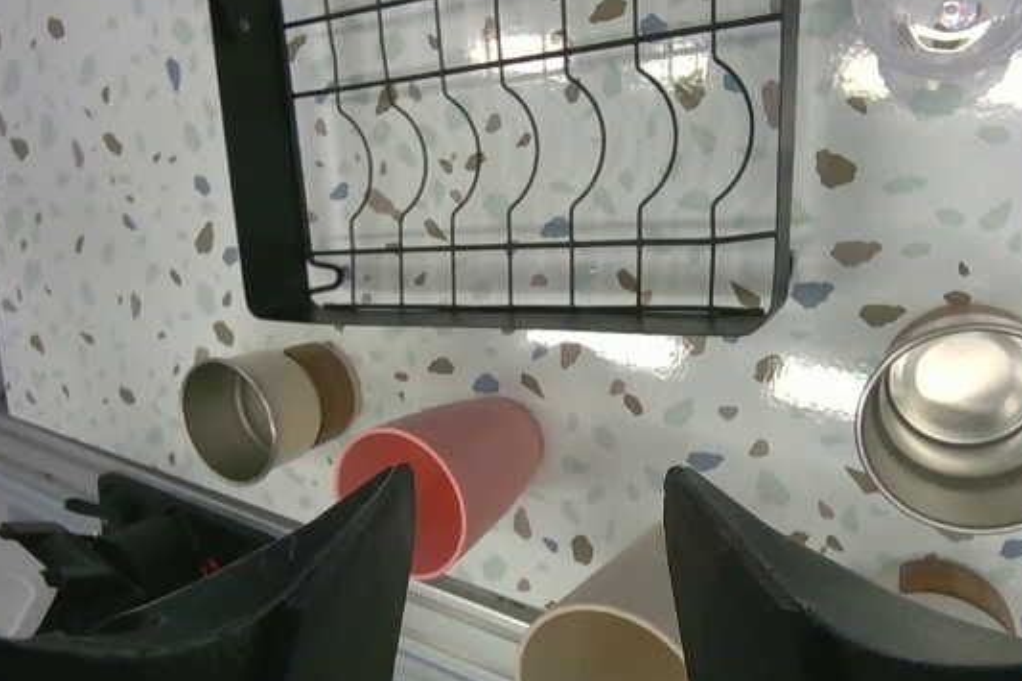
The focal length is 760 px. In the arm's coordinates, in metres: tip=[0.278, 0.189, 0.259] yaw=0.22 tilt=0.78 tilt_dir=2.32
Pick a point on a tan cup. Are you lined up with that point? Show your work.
Tan cup: pixel (599, 668)
Where the gripper would land if lowered vertically: (773, 327)
Error right in the image ~ -0.058 m
Error up in the image ~ -0.157 m
Image right, in the arm's axes = (cos(yaw), sin(yaw)) = (cos(0.22), sin(0.22)) = (0.976, 0.218)
Image up, in the arm's axes = (-sin(yaw), cos(yaw)) = (-0.218, 0.976)
Move = error right * image right + error up * image up = -0.058 * (0.976, 0.218) + (-0.157) * (-0.218, 0.976) = (-0.022, -0.166) m
Target = tip + move = (0.278, 0.189) + (-0.022, -0.166) = (0.256, 0.023) m
Length of the move = sqrt((-0.022)**2 + (-0.166)**2) = 0.167 m
Lined up (within 0.02 m)? 0.167 >= 0.02, so no
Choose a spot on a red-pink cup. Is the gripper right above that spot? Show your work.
Red-pink cup: pixel (472, 453)
Where the gripper would land if lowered vertically: (773, 327)
Error right in the image ~ -0.124 m
Error up in the image ~ -0.057 m
Image right, in the arm's axes = (cos(yaw), sin(yaw)) = (cos(0.22), sin(0.22)) = (0.976, 0.218)
Image up, in the arm's axes = (-sin(yaw), cos(yaw)) = (-0.218, 0.976)
Move = error right * image right + error up * image up = -0.124 * (0.976, 0.218) + (-0.057) * (-0.218, 0.976) = (-0.109, -0.083) m
Target = tip + move = (0.278, 0.189) + (-0.109, -0.083) = (0.169, 0.106) m
Length of the move = sqrt((-0.109)**2 + (-0.083)**2) = 0.137 m
Lined up (within 0.02 m)? 0.137 >= 0.02, so no
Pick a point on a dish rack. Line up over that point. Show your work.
Dish rack: pixel (505, 123)
Where the gripper would land if lowered vertically: (773, 327)
Error right in the image ~ -0.145 m
Error up in the image ~ 0.102 m
Image right, in the arm's axes = (cos(yaw), sin(yaw)) = (cos(0.22), sin(0.22)) = (0.976, 0.218)
Image up, in the arm's axes = (-sin(yaw), cos(yaw)) = (-0.218, 0.976)
Move = error right * image right + error up * image up = -0.145 * (0.976, 0.218) + 0.102 * (-0.218, 0.976) = (-0.164, 0.068) m
Target = tip + move = (0.278, 0.189) + (-0.164, 0.068) = (0.114, 0.257) m
Length of the move = sqrt((-0.164)**2 + 0.068**2) = 0.178 m
Lined up to begin with (within 0.02 m)? 0.178 >= 0.02, so no
